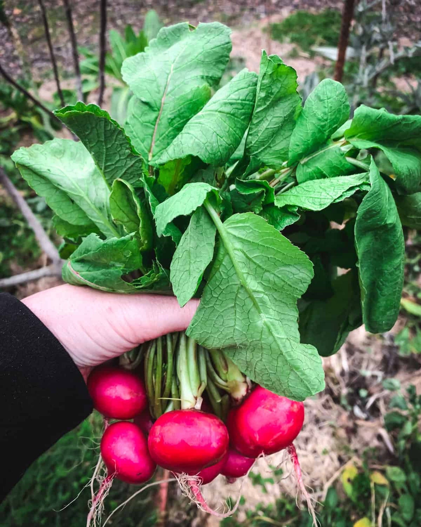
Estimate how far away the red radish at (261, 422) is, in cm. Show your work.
Edge pixels: (227, 422), (303, 422)
True span ≈ 4.1 cm
Span in pixels = 303 − 227 = 76 px
Focal length ≈ 490 px
Depth = focal length × true span / span in pixels = 490 × 4.1 / 76 = 26.4 cm
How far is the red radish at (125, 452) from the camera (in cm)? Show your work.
Edge pixels: (128, 421), (128, 483)
True span ≈ 3.5 cm
Span in pixels = 483 − 421 = 62 px
Depth = focal length × true span / span in pixels = 490 × 3.5 / 62 = 27.7 cm
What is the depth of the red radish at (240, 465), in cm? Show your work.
Edge pixels: (225, 456), (251, 467)
True span ≈ 1.7 cm
Span in pixels = √((251 − 225)² + (467 − 456)²) = 28 px
Depth = focal length × true span / span in pixels = 490 × 1.7 / 28 = 29.8 cm
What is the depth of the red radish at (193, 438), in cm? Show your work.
Edge pixels: (147, 442), (229, 442)
True span ≈ 4.1 cm
Span in pixels = 229 − 147 = 82 px
Depth = focal length × true span / span in pixels = 490 × 4.1 / 82 = 24.5 cm
